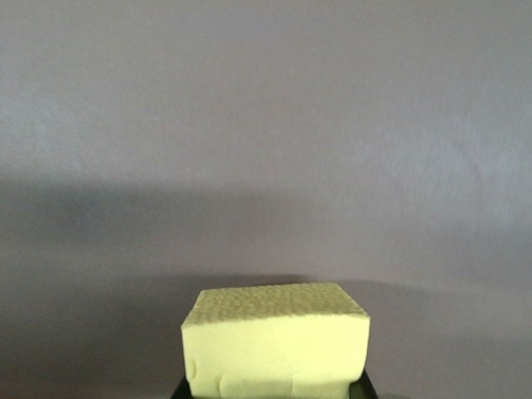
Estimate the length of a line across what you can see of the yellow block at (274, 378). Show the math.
Actual span ≈ 5.3 cm
Edge pixels: (187, 378), (356, 378)
Apparent span = 356 - 187 = 169 px
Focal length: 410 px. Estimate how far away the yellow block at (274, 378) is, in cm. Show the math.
Depth = focal length · actual span / apparent span = 410 · 5.3 / 169 = 12.9 cm
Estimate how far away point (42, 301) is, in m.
0.211
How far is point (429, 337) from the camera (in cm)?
21.4
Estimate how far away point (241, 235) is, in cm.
20.8
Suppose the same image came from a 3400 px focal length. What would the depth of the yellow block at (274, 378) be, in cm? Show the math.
Depth = focal length · actual span / apparent span = 3400 · 5.3 / 169 = 106.6 cm
